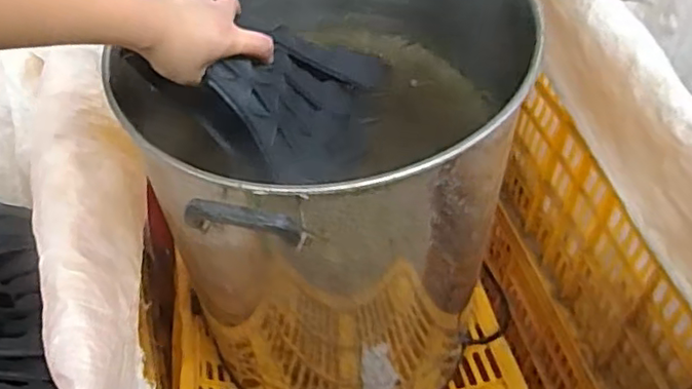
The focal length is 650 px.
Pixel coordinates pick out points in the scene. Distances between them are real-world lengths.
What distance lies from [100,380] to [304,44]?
1.182 ft

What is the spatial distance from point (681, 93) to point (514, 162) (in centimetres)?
41.4

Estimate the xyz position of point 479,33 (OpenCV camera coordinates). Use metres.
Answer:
(0.141, -0.175, 0.724)

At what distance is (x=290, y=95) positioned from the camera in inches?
24.14

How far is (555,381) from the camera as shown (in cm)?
110.4

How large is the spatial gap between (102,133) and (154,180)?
90mm

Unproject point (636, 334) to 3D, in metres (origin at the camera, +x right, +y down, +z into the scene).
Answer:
(0.326, 0.158, 0.826)

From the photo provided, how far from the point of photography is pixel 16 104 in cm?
82.2

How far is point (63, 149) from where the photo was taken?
1.995ft

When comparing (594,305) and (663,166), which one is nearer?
(663,166)

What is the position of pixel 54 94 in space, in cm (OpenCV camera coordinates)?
(-31.6, -10.8, 65.8)

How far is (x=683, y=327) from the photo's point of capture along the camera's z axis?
742 millimetres

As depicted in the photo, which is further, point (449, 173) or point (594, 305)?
point (594, 305)

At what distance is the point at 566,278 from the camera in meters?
0.985

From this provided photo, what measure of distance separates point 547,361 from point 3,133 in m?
0.917

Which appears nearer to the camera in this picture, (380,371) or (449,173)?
(449,173)

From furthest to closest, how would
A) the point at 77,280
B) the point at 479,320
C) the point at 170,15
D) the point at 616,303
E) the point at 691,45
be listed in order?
1. the point at 691,45
2. the point at 479,320
3. the point at 616,303
4. the point at 77,280
5. the point at 170,15

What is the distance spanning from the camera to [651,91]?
689 millimetres

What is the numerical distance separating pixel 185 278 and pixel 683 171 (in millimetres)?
636

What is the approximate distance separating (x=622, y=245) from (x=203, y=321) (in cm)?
56.1

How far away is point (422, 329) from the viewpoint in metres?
0.977

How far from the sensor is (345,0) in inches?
29.08

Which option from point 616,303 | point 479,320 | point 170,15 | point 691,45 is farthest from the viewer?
point 691,45
